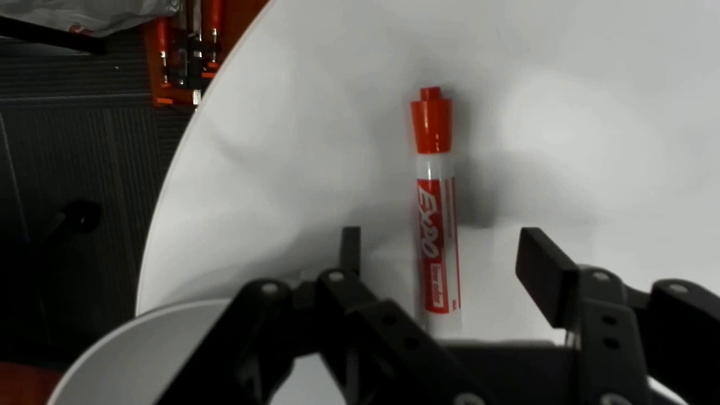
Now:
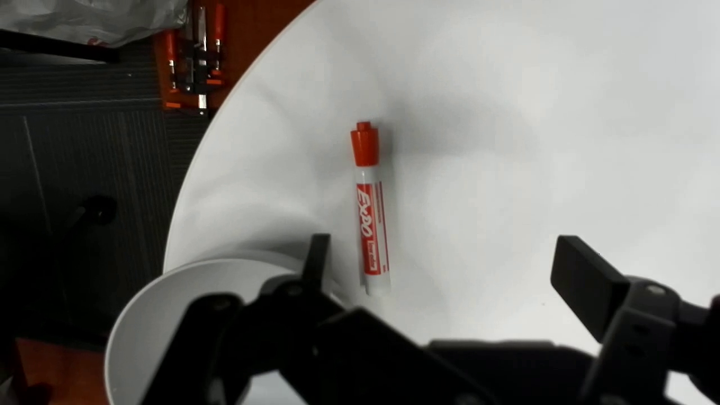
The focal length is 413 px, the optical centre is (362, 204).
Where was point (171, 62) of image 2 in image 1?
[162, 53]
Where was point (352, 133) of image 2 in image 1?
[413, 104]
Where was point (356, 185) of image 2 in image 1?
[417, 182]
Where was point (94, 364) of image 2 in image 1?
hidden
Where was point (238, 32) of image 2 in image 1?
[237, 21]
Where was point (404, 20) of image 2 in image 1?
out of view
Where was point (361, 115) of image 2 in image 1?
[424, 80]
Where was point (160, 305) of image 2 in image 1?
[121, 368]
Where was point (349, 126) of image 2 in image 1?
[405, 97]
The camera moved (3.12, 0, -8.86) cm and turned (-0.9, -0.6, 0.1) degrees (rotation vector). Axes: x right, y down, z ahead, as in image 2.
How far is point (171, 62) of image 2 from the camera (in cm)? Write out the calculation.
In image 1: (162, 53)
Lens distortion: small
Corrected for the turn = (162, 53) rotated by (0.9, 0.6, -0.1) degrees = (166, 47)
Disparity in y = 47 - 62 = -15 px
Pixels from centre = 47 - 204 = -157 px
Depth = (focal length * move down - pixels from centre * move ahead) / disparity = (413 * 0 - (-157) * (-8.86)) / (-15) = (0 - 1391.02) / (-15) = -1391.02 / (-15) = 92.7 cm
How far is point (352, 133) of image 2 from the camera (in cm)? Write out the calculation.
In image 1: (413, 104)
Lens distortion: small
Corrected for the turn = (413, 104) rotated by (0.9, 0.6, -0.1) degrees = (417, 97)
Disparity in x = 417 - 352 = 65 px
Pixels from centre = 417 - 362 = 55 px
Depth = (focal length * move right - pixels from centre * move ahead) / disparity = (413 * 3.12 - 55 * (-8.86)) / 65 = (1288.56 - (-487.3)) / 65 = 1775.86 / 65 = 27.3 cm
